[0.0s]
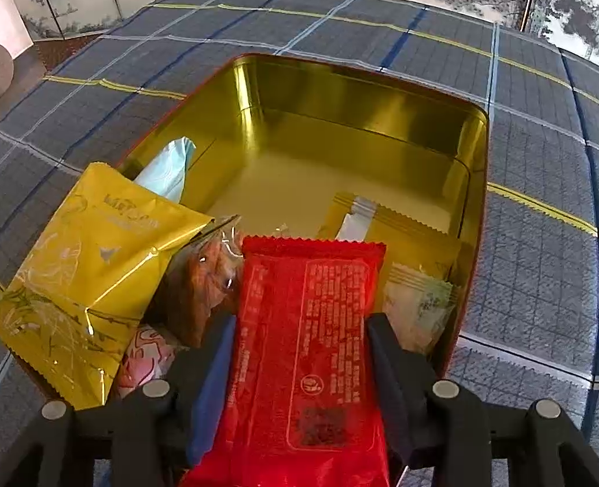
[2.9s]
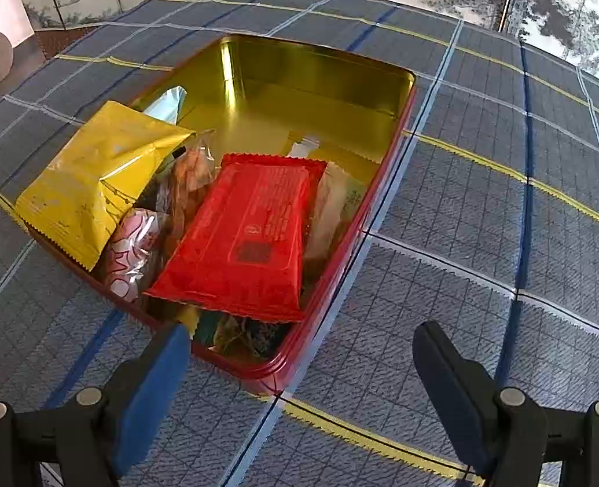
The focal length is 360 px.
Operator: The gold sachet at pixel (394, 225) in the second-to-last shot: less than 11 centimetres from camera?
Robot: No.
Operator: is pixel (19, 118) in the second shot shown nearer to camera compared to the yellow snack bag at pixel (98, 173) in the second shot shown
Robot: No.
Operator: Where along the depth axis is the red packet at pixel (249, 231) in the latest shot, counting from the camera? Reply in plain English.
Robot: Relative to the camera, the red packet at pixel (249, 231) in the latest shot sits at a depth of 15.3 centimetres.
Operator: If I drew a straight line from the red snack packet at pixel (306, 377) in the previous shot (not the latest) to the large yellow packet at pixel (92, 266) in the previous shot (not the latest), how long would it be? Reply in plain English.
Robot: The straight-line distance between the red snack packet at pixel (306, 377) in the previous shot (not the latest) and the large yellow packet at pixel (92, 266) in the previous shot (not the latest) is 8.4 centimetres.
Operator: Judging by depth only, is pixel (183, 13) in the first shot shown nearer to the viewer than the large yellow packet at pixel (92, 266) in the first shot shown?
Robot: No.
